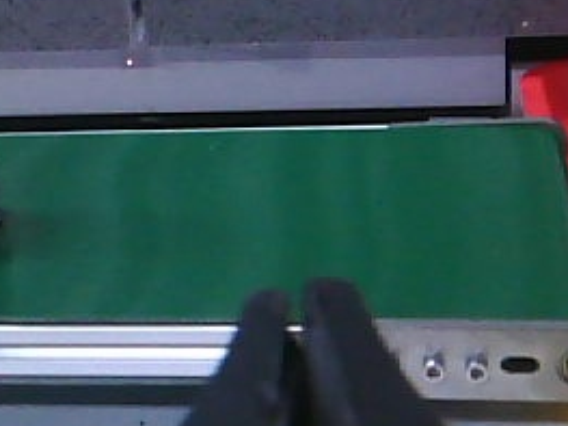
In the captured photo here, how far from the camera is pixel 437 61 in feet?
2.094

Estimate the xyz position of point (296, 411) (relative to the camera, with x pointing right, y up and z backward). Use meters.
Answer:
(0.001, -0.016, -0.091)

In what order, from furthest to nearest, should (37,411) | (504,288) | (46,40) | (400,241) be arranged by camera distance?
(46,40), (37,411), (400,241), (504,288)

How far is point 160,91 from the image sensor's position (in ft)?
2.211

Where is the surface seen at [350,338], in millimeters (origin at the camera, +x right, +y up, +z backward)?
(6, -11, -100)

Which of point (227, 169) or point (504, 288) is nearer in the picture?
point (504, 288)

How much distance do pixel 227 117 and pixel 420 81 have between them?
125 mm

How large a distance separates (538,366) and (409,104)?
33.0 centimetres

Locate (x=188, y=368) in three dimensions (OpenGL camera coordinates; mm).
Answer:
(-32, -52, -371)

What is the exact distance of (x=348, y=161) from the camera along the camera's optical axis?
18.07 inches

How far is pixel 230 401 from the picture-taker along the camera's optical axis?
9.0cm

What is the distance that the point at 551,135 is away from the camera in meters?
0.464

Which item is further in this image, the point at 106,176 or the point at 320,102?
the point at 320,102

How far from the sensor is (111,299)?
0.383 metres

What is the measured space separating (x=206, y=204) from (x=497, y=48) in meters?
0.265

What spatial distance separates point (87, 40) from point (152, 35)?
41 millimetres

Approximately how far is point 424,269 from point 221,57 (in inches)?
12.15

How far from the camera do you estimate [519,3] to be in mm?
596

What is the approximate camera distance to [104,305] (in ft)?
1.249

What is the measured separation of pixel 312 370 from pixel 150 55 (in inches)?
22.79

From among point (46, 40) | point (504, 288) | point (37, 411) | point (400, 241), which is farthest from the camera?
point (46, 40)

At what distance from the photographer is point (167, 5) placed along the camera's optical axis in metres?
0.626

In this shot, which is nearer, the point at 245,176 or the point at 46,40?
the point at 245,176
